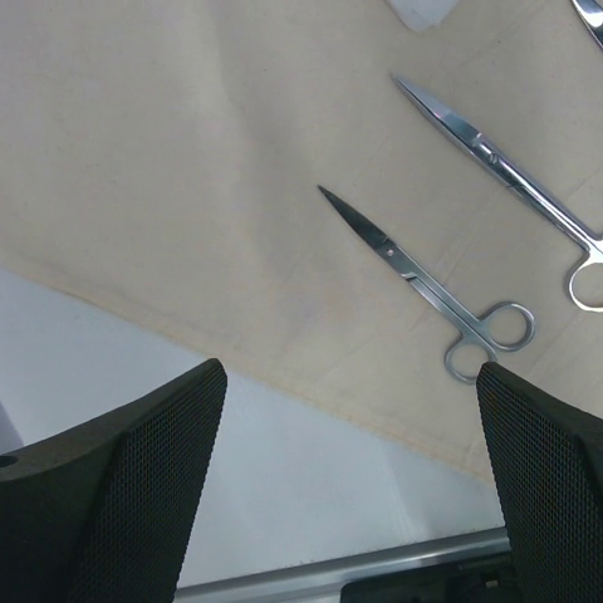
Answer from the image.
Q: In which direction and by how much should the end effector translate sideways to align with the tan cloth located at <140, 147>?
(a) right: 0.104 m
(b) left: 0.104 m
A: (b)
Q: In gripper-forward terms, how far away is the tan cloth located at <140, 147> from the tips?
(a) 0.131 m
(b) 0.228 m
A: (a)
